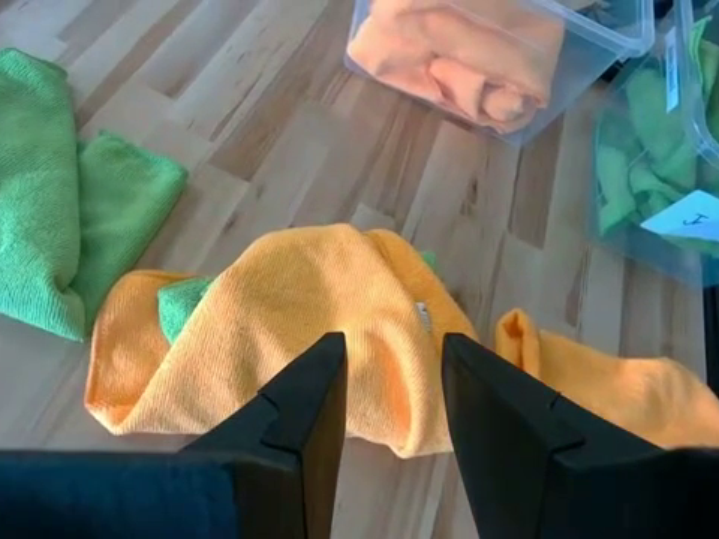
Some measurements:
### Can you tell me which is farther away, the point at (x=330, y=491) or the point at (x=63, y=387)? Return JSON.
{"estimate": "point at (x=63, y=387)"}

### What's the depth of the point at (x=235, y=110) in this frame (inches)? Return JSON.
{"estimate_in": 16.8}

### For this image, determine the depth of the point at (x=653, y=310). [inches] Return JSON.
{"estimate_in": 18.3}

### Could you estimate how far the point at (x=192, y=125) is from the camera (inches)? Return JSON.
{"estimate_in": 16.0}

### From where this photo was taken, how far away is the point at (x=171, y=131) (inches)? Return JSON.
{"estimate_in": 15.7}

